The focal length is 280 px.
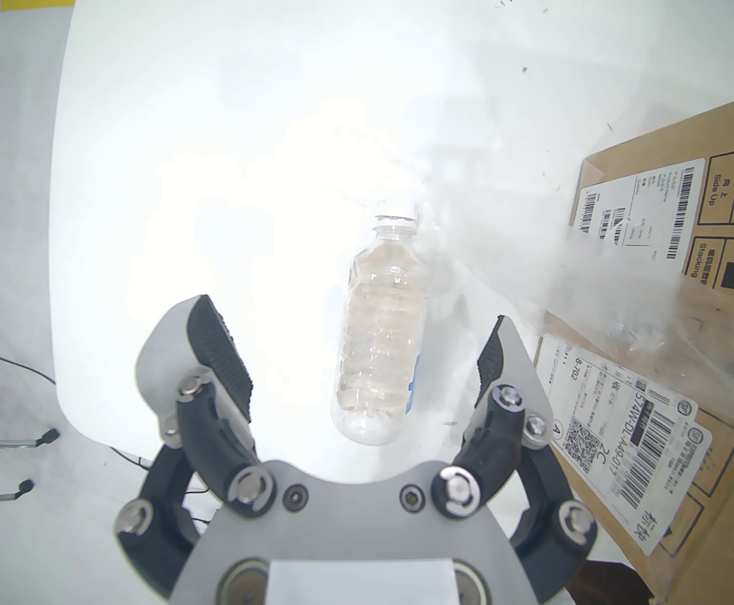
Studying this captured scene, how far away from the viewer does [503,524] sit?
0.290 meters

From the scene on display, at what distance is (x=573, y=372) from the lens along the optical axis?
0.194 meters

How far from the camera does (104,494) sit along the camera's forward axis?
1.110m

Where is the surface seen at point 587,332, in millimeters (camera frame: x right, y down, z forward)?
(164, 20, 189)

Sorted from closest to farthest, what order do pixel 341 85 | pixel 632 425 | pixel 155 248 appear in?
pixel 632 425 → pixel 341 85 → pixel 155 248

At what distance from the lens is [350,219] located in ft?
0.755

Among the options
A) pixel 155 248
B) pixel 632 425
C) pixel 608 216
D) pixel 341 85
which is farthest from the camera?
pixel 155 248

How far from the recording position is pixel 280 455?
0.288m

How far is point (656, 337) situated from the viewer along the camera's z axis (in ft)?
0.455

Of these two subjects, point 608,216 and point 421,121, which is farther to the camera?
point 421,121

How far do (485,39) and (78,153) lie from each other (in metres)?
0.361

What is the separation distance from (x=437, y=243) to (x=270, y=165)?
0.153 meters

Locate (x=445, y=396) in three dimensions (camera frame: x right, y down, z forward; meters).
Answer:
(0.083, 0.088, 0.260)

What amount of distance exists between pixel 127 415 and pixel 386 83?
41.5 cm

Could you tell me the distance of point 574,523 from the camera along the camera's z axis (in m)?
0.062

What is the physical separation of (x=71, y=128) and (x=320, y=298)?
279 mm

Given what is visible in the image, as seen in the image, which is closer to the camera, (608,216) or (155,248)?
(608,216)

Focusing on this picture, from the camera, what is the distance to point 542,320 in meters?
0.236

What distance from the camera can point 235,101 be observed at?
8.42 inches

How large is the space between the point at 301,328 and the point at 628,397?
0.236m

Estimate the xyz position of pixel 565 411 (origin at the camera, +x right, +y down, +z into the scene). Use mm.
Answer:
(154, 80, 196)

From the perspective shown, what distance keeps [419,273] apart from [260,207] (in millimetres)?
147

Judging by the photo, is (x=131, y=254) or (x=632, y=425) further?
(x=131, y=254)
